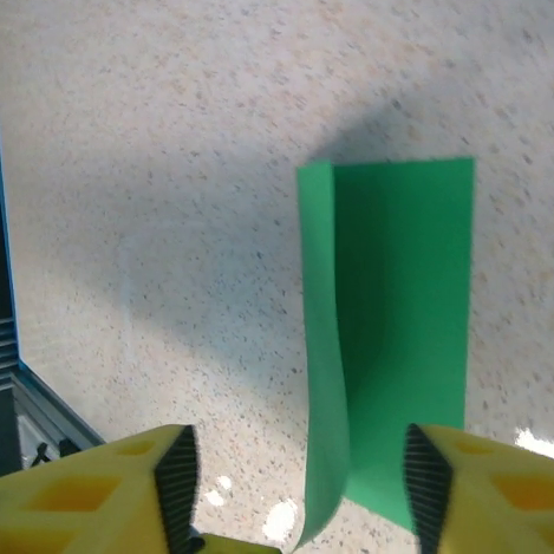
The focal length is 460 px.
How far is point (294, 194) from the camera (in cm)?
26.4
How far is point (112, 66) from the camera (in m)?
0.383
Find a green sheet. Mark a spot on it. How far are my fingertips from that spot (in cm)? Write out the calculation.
Where the fingertips would meet: at (301, 447), depth ≈ 9.3 cm
Green sheet: at (385, 228), depth ≈ 22.5 cm
Ahead = object depth - fingertip depth = 22.5 - 9.3 = 13.2 cm
Right of the fingertips ≈ 4.3 cm
Down from the fingertips ≈ -5.7 cm
Straight-line distance = sqrt(ahead^2 + right^2 + down^2) = sqrt(13.2^2 + 4.3^2 + (-5.7)^2) = 15.0 cm
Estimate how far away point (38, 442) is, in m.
0.694
